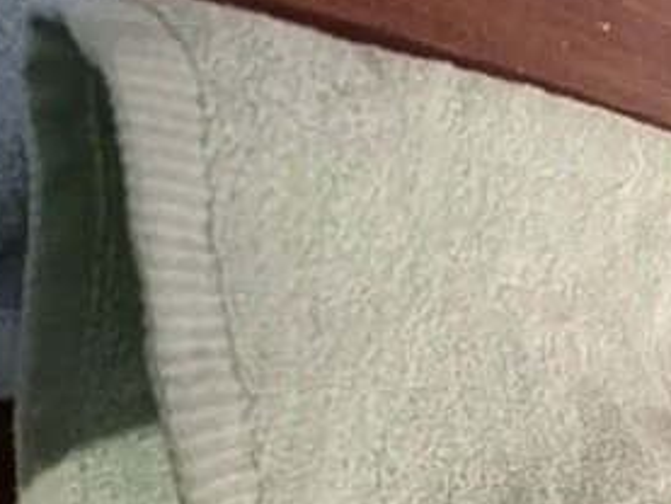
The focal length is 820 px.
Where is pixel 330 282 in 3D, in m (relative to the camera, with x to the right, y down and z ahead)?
(-0.001, 0.006, 0.170)

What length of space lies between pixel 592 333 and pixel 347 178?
0.372 ft

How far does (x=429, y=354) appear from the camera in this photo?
193 mm

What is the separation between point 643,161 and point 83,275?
199 mm

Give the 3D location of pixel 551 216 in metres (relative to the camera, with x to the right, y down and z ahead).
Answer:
(0.062, -0.010, 0.228)

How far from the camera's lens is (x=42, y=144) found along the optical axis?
11.9 centimetres

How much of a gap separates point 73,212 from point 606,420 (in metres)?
0.183

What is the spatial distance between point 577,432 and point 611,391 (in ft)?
0.080

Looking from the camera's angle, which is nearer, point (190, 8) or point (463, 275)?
point (190, 8)

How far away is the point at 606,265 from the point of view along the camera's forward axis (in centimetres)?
25.0

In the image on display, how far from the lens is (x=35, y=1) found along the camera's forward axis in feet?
0.395

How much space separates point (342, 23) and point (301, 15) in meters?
0.012

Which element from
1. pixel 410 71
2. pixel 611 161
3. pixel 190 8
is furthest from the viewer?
pixel 611 161

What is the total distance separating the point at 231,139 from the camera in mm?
149

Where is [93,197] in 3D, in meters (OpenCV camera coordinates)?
(-0.039, -0.009, 0.127)

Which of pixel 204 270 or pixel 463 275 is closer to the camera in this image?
pixel 204 270

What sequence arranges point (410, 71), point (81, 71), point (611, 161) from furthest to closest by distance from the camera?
point (611, 161) → point (410, 71) → point (81, 71)

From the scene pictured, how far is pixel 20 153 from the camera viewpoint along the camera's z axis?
0.392ft

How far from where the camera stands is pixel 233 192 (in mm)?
149

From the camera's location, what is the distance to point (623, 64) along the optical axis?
26.8 centimetres

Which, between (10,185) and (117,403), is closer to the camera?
(10,185)

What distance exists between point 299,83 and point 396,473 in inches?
3.54

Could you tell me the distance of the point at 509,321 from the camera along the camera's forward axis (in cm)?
21.5
